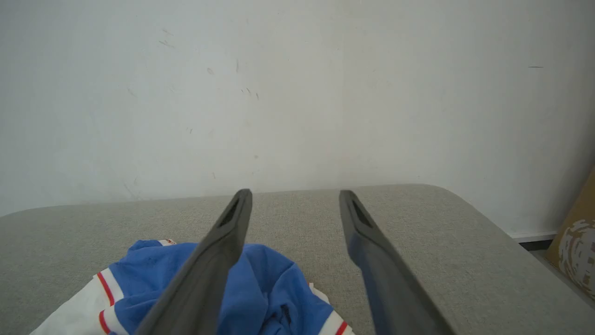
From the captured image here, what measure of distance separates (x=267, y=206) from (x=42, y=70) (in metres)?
0.623

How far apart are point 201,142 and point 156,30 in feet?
0.833

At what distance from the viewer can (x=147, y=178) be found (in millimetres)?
624

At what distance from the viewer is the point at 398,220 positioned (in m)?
0.374

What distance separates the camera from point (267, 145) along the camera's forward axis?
1.887ft

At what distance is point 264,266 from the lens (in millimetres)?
234

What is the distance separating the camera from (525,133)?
0.536 m

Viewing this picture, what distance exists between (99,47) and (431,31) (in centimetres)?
70.6

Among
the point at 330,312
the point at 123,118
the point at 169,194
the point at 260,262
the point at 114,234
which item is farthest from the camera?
the point at 169,194

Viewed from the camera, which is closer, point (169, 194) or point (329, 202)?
point (329, 202)

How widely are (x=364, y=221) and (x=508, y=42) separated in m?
0.618

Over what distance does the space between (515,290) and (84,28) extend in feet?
2.809

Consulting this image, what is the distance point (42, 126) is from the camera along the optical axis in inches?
22.28

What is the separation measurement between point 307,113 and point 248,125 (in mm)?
145

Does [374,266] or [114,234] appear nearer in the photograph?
[374,266]

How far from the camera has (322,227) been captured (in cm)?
36.1

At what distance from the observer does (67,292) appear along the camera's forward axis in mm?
275

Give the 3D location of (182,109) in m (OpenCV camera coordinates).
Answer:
(-0.268, -0.135, 0.541)

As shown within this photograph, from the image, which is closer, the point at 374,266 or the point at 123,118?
the point at 374,266

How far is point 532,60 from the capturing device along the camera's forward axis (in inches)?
18.31

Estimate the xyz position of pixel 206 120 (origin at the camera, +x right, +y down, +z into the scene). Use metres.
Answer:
(-0.215, -0.112, 0.551)

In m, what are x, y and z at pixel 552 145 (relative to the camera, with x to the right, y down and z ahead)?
(0.640, -0.054, 0.546)

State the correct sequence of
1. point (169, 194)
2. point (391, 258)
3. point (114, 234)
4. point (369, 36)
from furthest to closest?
point (169, 194)
point (369, 36)
point (114, 234)
point (391, 258)
